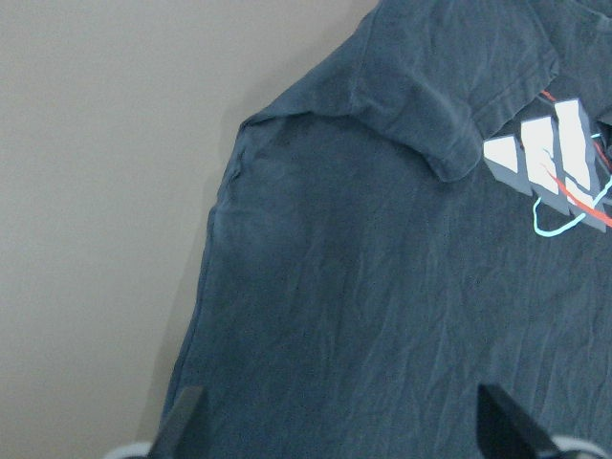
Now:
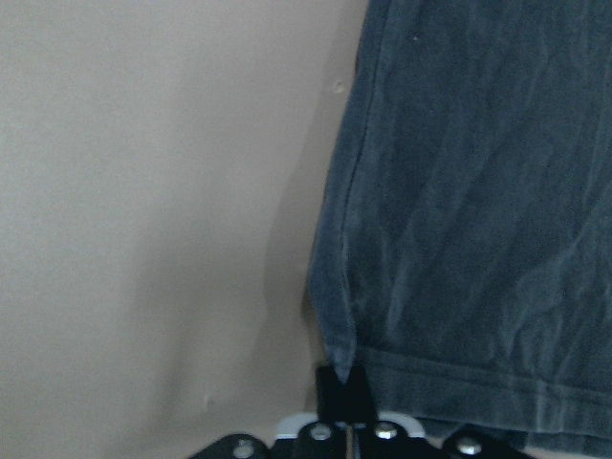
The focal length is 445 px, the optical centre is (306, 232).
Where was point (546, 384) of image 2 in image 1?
out of view
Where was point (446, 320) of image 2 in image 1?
out of view
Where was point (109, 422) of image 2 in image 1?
out of view
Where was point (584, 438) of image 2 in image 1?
out of view
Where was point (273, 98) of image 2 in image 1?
out of view
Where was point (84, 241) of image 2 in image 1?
out of view
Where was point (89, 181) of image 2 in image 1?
out of view
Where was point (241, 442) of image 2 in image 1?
out of view
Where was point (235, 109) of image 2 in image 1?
out of view
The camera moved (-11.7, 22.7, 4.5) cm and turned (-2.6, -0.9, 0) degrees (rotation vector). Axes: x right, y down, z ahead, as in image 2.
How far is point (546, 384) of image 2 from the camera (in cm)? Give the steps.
Same point in image 1: out of view, so can't triangulate
Depth by eye ≈ 20.6 cm
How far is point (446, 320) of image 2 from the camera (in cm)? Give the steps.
Same point in image 1: out of view, so can't triangulate
Depth by eye ≈ 19.0 cm
